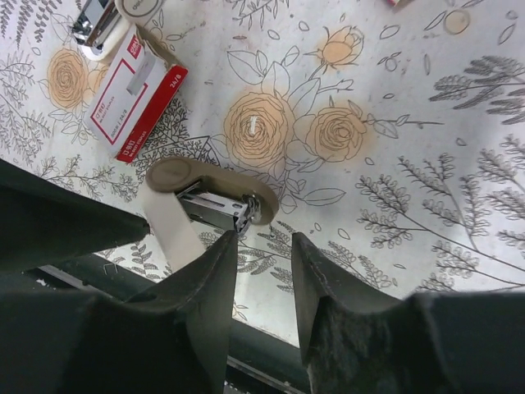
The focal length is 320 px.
- Tell me whether the stapler at column 99, row 29 is left or right of the end effector. Return JSON.
- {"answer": "left"}
- How far must you still advance to be level with the stapler at column 99, row 29? Use cm. Return JSON.
- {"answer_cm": 10.8}
